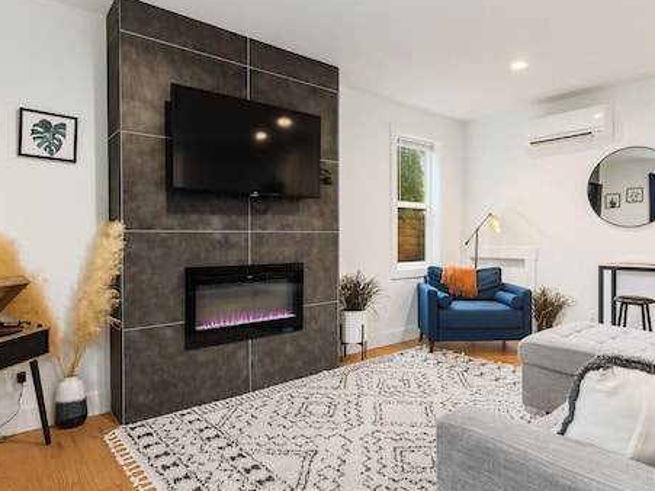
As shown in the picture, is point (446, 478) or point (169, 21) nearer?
point (446, 478)

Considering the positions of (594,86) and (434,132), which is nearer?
(594,86)

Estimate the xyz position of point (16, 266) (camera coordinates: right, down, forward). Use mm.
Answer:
(-1693, 112, 2652)

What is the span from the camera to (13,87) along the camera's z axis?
275 cm

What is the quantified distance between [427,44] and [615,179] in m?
2.39

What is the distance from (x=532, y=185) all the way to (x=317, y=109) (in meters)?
2.67

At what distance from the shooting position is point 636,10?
2.69m

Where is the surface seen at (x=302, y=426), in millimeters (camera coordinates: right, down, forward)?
(-134, 1048, 2684)

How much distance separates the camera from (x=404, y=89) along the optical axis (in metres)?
4.37

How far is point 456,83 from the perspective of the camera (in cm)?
415

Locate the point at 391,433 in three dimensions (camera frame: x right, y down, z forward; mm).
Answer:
(365, 1050, 2540)

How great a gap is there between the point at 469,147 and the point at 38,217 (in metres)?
4.54

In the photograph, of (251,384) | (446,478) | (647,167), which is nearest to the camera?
(446,478)

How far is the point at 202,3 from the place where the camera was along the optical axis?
9.31 feet

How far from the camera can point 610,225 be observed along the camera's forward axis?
4255 millimetres

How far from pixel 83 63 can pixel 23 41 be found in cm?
30

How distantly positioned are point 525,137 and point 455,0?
265cm

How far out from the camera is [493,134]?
525 centimetres

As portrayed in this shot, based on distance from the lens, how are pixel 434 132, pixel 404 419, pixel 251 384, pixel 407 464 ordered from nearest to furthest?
pixel 407 464, pixel 404 419, pixel 251 384, pixel 434 132

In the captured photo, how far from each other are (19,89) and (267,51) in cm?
158

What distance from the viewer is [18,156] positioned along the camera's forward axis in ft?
9.05

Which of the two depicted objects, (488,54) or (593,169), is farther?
(593,169)

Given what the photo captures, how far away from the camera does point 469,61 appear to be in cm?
362
